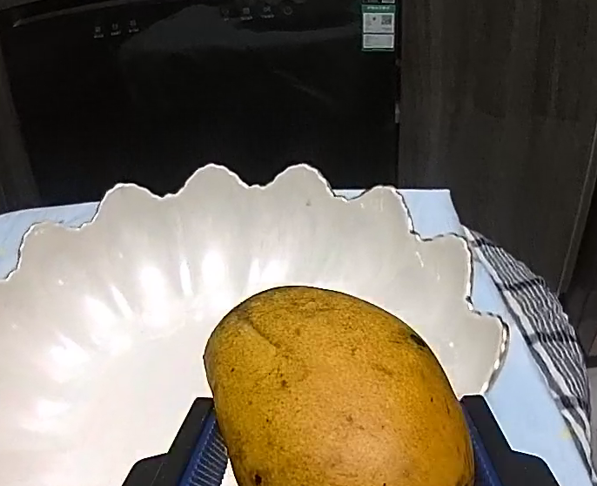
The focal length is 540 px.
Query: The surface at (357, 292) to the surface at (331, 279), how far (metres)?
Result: Approximately 0.021 m.
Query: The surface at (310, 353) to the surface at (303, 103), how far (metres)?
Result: Approximately 0.677 m.
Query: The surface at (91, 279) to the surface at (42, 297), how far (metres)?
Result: Approximately 0.036 m.
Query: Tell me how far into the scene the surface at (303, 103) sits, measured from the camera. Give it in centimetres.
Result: Approximately 74.2 cm.
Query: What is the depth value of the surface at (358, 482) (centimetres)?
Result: Approximately 8.1 cm.
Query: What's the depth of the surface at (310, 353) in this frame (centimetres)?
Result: Approximately 10.2 cm.
